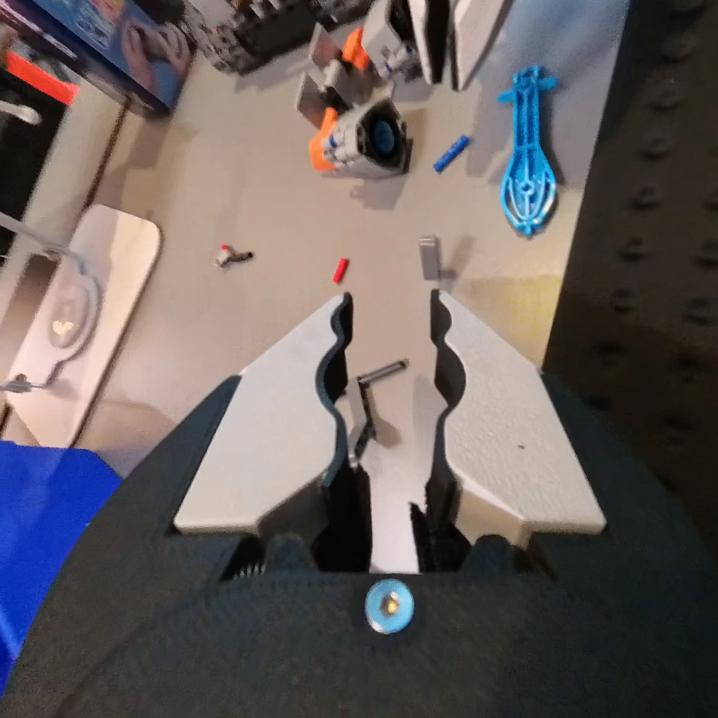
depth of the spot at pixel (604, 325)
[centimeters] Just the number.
14.2
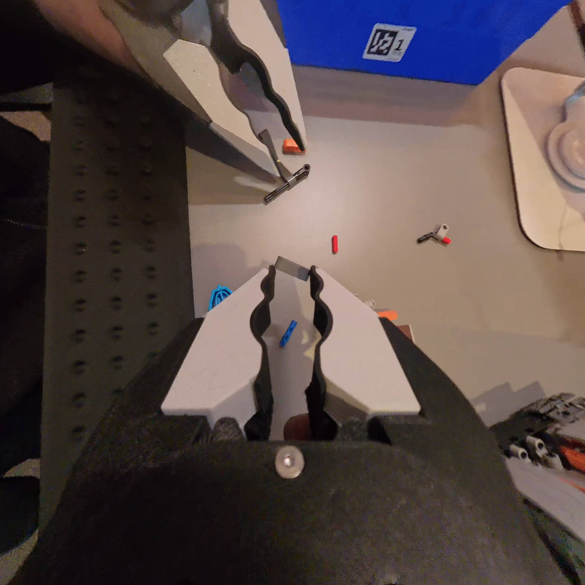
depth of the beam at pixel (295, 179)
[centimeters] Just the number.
23.1
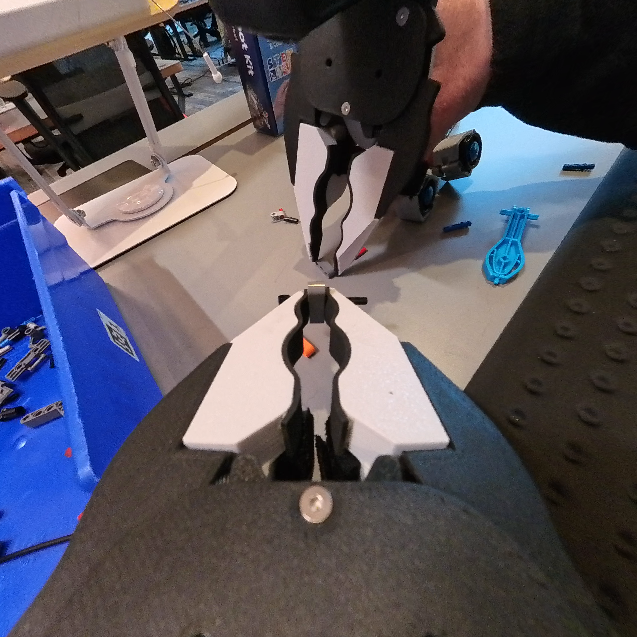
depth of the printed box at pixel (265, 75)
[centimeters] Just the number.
36.4
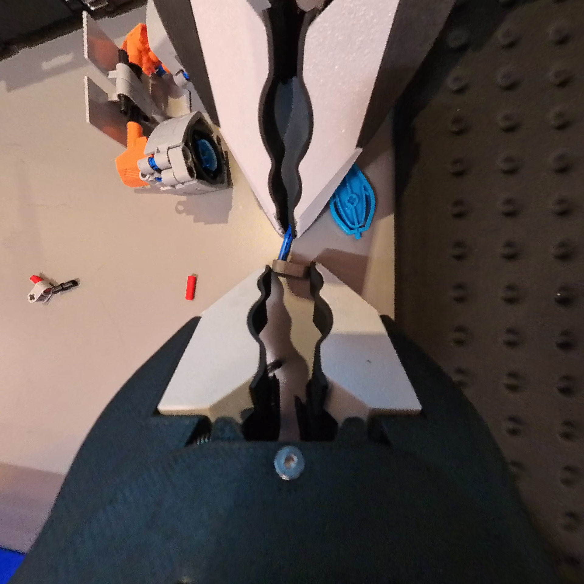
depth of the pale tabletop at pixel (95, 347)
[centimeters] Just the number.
17.0
